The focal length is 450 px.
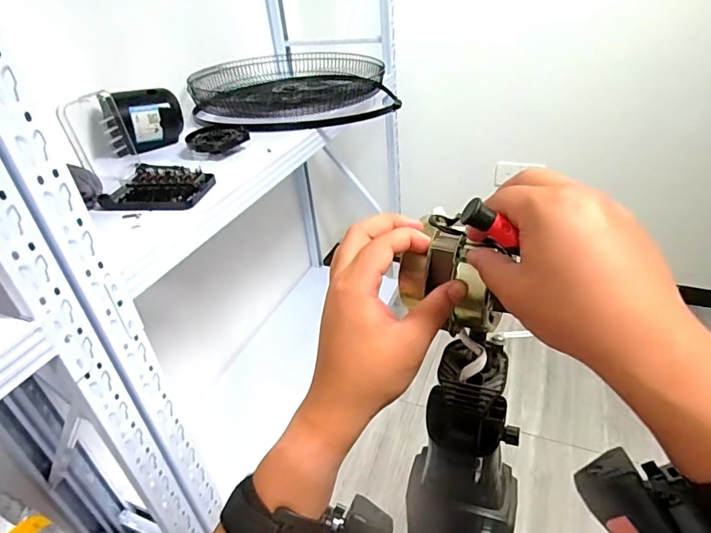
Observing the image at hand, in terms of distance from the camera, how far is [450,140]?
1.845m

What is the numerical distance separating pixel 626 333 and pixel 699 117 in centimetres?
181.1

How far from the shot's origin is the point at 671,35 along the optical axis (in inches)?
59.32

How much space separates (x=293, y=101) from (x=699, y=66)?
1348mm

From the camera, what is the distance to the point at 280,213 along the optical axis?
1583mm

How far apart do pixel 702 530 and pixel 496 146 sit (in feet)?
5.928

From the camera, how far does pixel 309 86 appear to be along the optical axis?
4.212 ft

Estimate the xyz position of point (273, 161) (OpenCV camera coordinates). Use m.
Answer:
(-0.162, -0.206, 0.896)

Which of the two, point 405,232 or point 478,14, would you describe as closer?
point 405,232

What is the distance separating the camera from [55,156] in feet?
1.659

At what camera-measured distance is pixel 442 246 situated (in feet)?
1.051

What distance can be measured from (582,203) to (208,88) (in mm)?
1242

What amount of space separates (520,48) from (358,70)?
67.3 cm

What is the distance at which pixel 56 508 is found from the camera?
0.999 metres

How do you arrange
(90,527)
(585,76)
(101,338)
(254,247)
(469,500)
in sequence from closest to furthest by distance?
(469,500)
(101,338)
(90,527)
(254,247)
(585,76)

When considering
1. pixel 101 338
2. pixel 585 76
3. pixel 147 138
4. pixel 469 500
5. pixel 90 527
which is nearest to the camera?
pixel 469 500

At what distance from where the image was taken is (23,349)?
49.4 cm

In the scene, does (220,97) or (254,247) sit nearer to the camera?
(220,97)

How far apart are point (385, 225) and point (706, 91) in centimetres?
175.6

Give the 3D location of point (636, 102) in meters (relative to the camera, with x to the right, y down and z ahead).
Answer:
(1.011, -0.592, 1.637)

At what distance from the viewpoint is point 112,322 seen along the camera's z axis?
23.08 inches

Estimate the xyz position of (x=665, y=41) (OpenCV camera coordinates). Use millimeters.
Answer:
(1037, -753, 1520)
